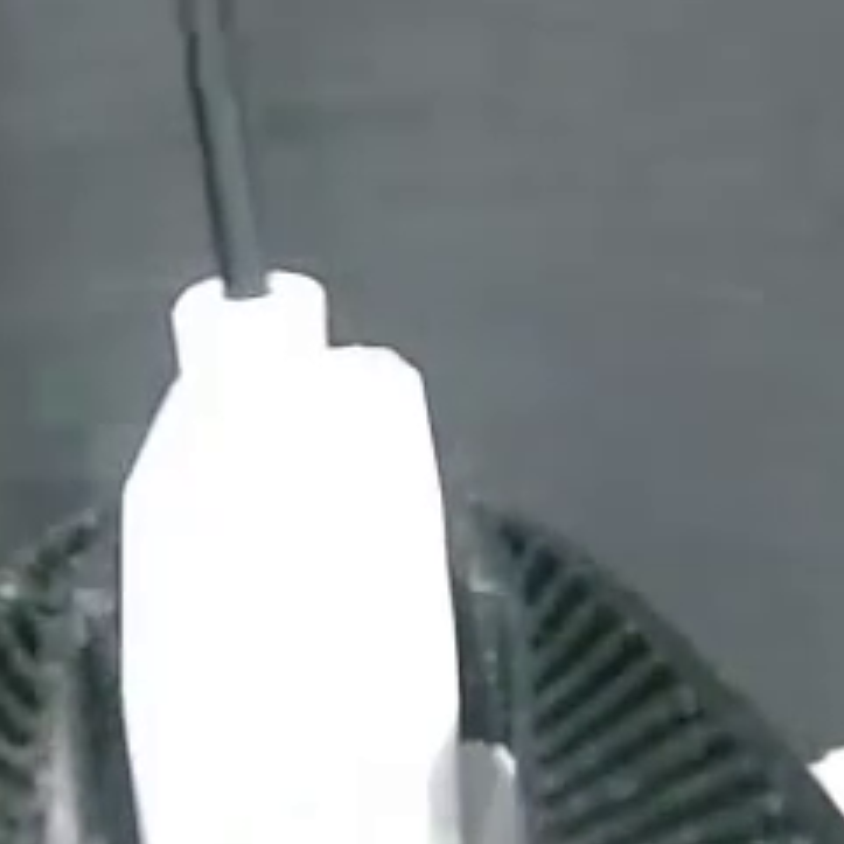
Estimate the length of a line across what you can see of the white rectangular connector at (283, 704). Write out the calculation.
Actual size ≈ 2.4 cm
Edge pixels: (125, 712), (457, 697)
Size in the image = √((457 - 125)² + (712 - 697)²) = 332 px
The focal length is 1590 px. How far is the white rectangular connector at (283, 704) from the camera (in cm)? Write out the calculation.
Depth = focal length × actual size / size in the image = 1590 × 2.4 / 332 = 11.5 cm
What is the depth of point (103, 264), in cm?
14.6
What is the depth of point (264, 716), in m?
0.11
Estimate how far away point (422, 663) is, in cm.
11.6
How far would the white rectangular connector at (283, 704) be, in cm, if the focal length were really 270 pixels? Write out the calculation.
Depth = focal length × actual size / size in the image = 270 × 2.4 / 332 = 2.0 cm
